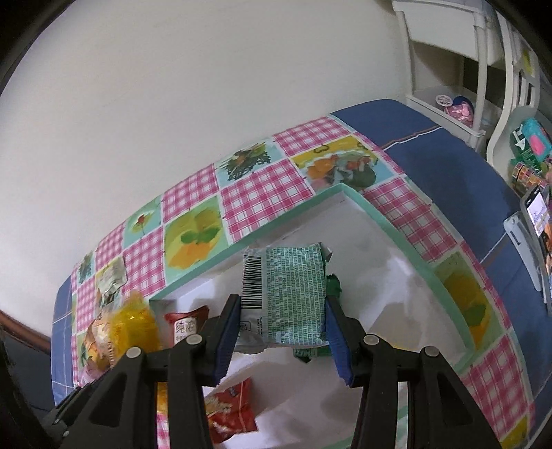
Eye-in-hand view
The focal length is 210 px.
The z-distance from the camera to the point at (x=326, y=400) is 148 millimetres.
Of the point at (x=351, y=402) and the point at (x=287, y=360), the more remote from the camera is the point at (x=287, y=360).
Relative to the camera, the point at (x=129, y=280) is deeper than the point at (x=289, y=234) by 55 millimetres.
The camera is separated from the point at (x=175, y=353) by 65 millimetres.
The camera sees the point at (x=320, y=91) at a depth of 328 millimetres.
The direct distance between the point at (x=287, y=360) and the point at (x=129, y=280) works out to 301 millimetres.
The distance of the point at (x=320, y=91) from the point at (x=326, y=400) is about 470 millimetres.
